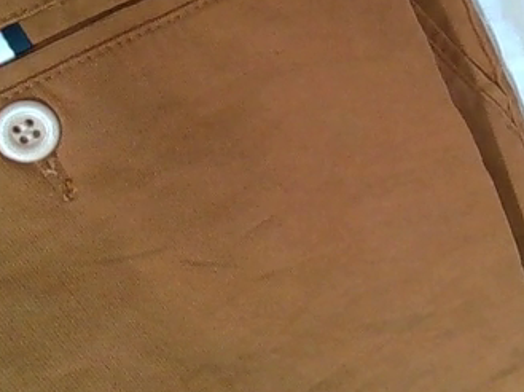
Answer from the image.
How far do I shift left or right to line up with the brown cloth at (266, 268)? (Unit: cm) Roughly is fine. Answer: 1 left
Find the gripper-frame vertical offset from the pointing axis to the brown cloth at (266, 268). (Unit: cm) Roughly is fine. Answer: 6 down
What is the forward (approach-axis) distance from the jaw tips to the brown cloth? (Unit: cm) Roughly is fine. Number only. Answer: 9
